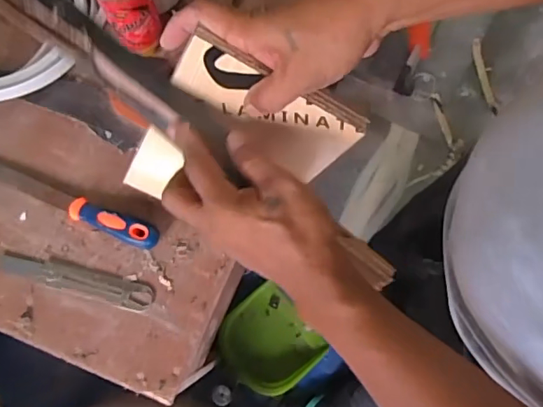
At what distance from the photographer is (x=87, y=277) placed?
0.555 metres

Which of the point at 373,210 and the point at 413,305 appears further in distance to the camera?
the point at 373,210

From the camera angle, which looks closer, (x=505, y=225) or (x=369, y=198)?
(x=505, y=225)

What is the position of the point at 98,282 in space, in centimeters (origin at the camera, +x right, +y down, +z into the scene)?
(-19.0, 8.7, 55.5)

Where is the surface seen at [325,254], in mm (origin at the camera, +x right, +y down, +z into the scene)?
(37, 35, 347)

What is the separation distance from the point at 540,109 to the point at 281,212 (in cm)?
16.9

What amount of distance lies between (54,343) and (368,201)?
104.6 cm

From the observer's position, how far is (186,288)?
1.833ft

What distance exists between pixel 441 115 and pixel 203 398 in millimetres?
999

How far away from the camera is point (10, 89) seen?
0.573 metres

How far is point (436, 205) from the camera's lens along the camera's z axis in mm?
533

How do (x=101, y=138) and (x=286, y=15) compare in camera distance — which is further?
(x=101, y=138)

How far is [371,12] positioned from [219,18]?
0.103m

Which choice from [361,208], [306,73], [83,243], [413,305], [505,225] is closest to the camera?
[505,225]

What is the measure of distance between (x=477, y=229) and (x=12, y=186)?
489mm

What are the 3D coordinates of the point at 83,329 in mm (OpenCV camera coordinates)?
(-203, 136, 549)

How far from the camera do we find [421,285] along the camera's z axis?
1.960 feet

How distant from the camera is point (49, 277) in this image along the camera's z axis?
21.45 inches

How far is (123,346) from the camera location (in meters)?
0.545

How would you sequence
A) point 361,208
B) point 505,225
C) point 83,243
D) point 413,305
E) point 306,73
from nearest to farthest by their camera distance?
point 505,225
point 306,73
point 83,243
point 413,305
point 361,208

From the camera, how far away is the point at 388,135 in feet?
4.650

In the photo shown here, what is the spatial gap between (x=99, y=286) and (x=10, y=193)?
147mm

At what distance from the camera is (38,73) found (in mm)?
574
